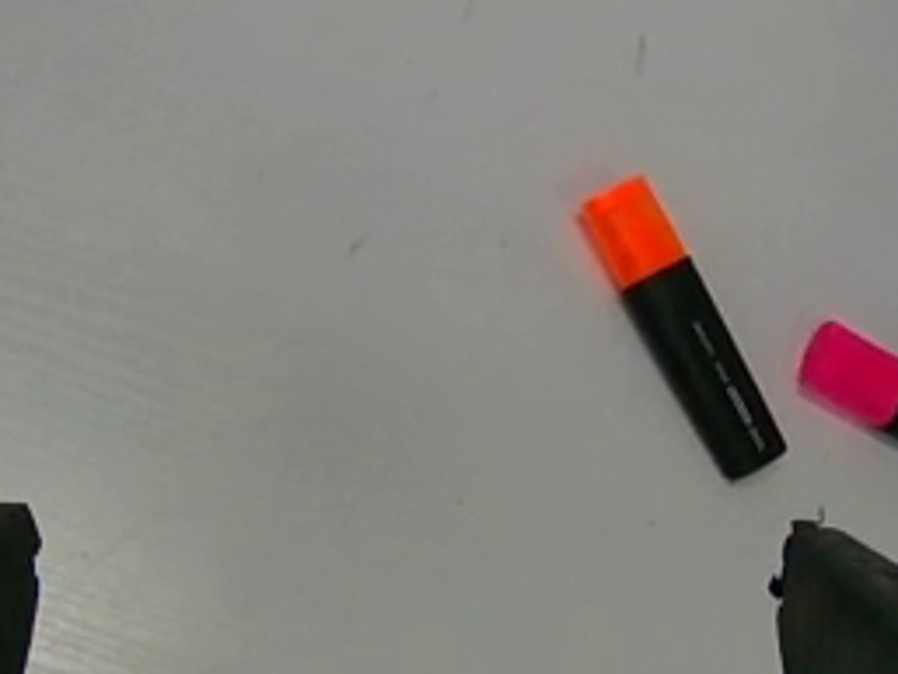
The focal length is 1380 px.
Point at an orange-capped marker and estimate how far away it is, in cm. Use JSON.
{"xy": [658, 284], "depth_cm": 44.5}
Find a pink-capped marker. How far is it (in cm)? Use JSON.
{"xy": [854, 378], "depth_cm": 46.0}
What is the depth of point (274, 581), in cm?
39.8
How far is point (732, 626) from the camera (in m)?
0.439
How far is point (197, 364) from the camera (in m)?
0.407
